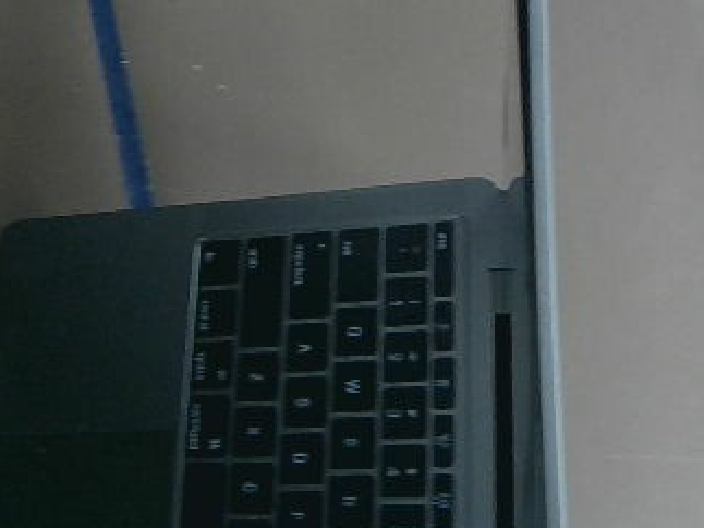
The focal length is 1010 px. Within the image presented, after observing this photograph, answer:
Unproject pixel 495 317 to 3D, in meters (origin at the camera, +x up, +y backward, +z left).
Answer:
(-0.018, -0.336, -0.048)

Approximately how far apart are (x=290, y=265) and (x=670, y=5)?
0.193m

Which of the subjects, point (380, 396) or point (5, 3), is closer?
point (380, 396)

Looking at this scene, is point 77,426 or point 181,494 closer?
point 181,494

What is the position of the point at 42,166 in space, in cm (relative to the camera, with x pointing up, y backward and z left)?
(4.1, -43.8, 12.7)

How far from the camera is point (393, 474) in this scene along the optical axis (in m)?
0.338

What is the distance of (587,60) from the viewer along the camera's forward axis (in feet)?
1.347

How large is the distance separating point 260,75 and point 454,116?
8.4cm

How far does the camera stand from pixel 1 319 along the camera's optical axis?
0.418 m

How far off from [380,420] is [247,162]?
13.5 centimetres

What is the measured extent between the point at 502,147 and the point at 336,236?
0.286 feet

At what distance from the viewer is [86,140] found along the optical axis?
43.8 cm

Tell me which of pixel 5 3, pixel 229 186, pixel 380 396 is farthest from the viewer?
pixel 5 3

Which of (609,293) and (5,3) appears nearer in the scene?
(609,293)

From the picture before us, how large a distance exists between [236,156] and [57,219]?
0.074 m

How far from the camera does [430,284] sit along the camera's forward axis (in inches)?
13.67

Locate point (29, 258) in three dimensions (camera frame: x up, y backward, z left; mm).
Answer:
(3, -422, 126)

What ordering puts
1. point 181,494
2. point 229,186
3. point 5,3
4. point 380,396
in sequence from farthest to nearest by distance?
point 5,3 > point 229,186 > point 181,494 > point 380,396

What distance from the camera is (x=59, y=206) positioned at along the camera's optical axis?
43.4 centimetres

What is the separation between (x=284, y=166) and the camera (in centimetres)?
42.2

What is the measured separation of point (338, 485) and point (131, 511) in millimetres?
79

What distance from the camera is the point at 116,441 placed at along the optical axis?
0.384 meters

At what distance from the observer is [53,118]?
44.2 centimetres
